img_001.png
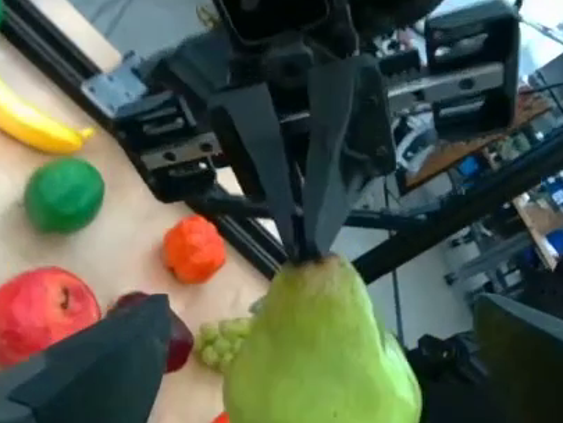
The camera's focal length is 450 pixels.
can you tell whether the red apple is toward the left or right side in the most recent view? Left
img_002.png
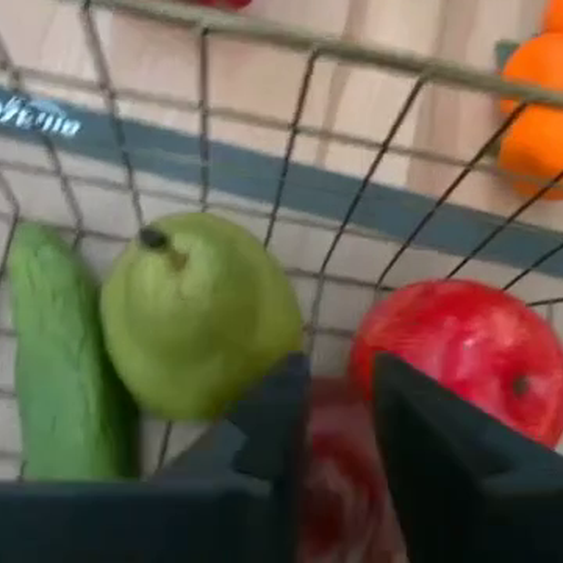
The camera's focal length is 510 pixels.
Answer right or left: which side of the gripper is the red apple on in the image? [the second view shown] Right
